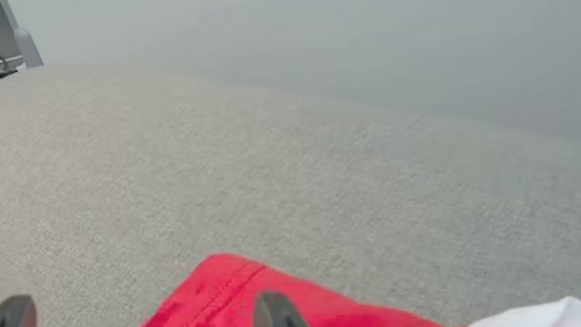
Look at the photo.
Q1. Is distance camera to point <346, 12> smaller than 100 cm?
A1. yes

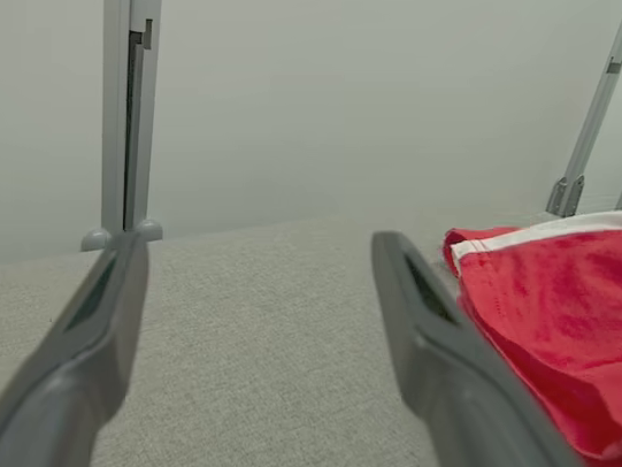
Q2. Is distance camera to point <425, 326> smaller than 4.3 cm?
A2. no

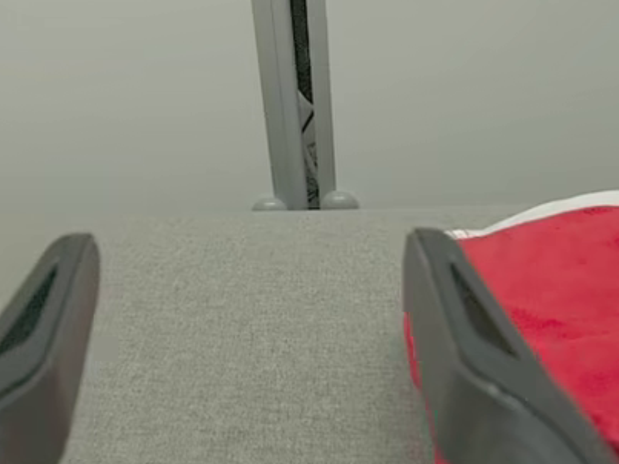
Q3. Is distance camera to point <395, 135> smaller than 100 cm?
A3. yes

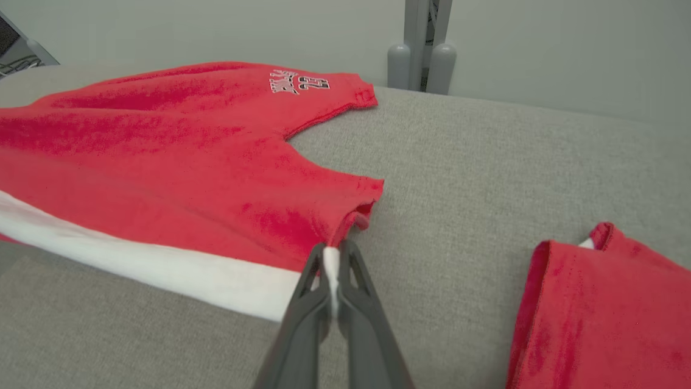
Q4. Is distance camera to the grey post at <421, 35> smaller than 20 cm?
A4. no

